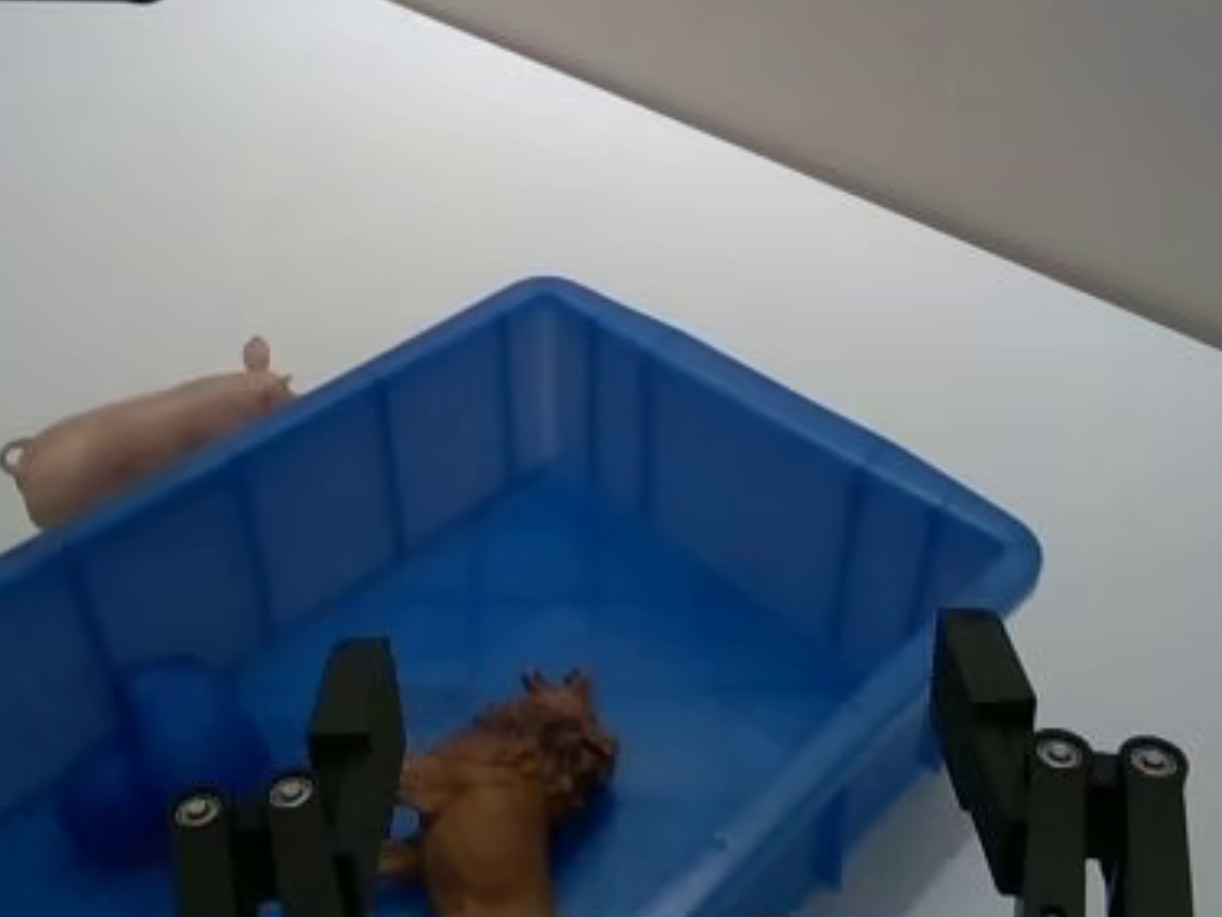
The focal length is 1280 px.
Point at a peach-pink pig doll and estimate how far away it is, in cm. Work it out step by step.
Location: (128, 440)
Edges: (17, 493), (270, 367)
Apparent size = √((270 − 17)² + (493 − 367)²) = 283 px
True size ≈ 8.2 cm
Distance = focal length × true size ÷ apparent size = 1280 × 8.2 ÷ 283 = 37.1 cm
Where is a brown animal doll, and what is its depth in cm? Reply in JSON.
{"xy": [489, 808], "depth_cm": 29.5}
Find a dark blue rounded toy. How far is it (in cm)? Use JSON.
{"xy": [128, 782], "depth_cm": 30.4}
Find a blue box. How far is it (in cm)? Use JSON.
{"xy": [573, 310], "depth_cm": 39.6}
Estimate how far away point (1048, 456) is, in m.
0.45
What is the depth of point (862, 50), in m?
0.58
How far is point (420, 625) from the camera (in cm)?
37.6
